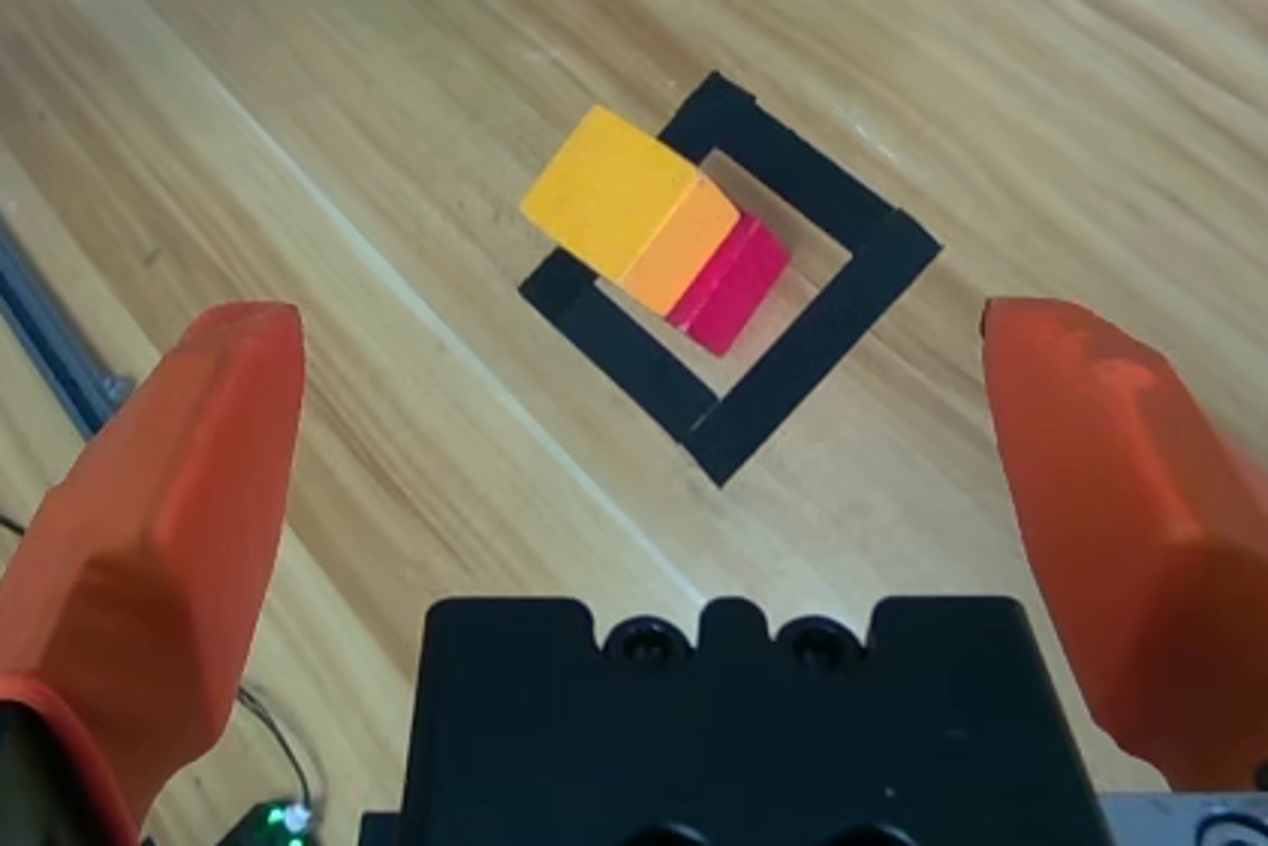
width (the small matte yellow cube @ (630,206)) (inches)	2.0
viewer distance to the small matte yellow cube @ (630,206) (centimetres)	31.8
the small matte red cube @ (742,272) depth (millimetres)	358
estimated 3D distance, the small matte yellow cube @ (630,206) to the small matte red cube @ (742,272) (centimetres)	5.6
